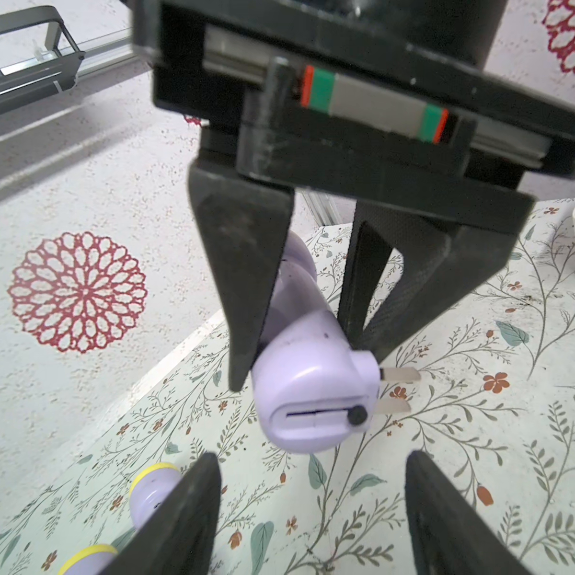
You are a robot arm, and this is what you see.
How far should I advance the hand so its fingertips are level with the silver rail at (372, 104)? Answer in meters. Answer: about 0.006 meters
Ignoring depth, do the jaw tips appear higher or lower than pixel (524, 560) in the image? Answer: higher
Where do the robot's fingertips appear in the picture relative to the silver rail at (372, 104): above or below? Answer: below
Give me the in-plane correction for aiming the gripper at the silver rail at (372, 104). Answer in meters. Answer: 0.010 meters right and 0.089 meters up
